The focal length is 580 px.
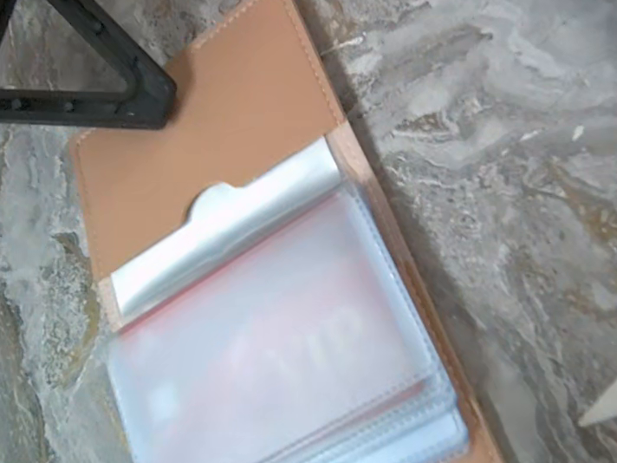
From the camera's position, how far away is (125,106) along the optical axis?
0.625 feet

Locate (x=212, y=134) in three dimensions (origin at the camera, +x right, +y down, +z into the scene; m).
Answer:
(-0.033, -0.031, 0.192)

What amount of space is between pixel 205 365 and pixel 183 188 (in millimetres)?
56

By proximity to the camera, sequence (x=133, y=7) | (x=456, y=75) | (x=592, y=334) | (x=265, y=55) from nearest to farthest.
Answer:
(x=592, y=334) < (x=456, y=75) < (x=265, y=55) < (x=133, y=7)

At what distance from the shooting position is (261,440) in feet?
0.530

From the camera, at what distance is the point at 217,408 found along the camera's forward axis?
0.167 meters

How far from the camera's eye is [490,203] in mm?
159

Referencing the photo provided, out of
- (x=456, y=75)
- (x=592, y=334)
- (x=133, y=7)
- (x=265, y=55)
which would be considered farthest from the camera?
(x=133, y=7)

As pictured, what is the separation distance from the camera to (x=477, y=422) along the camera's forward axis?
146 mm

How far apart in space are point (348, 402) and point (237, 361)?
0.112 feet

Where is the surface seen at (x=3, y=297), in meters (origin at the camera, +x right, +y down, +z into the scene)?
(-0.122, 0.024, 0.232)

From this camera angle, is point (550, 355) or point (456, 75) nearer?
point (550, 355)

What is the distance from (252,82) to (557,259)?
10.6cm

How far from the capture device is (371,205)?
0.167m

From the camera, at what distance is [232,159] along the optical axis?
7.35 inches

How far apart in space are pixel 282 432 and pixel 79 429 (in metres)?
0.087

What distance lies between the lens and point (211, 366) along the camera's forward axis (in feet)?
0.557

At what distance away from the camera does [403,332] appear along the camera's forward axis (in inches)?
5.88

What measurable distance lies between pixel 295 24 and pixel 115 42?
0.059 meters

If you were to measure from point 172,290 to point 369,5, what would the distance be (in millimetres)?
106

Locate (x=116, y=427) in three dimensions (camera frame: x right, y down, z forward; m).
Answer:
(-0.065, 0.061, 0.198)

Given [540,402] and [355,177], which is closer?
[540,402]

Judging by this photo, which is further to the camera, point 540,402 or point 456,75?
point 456,75
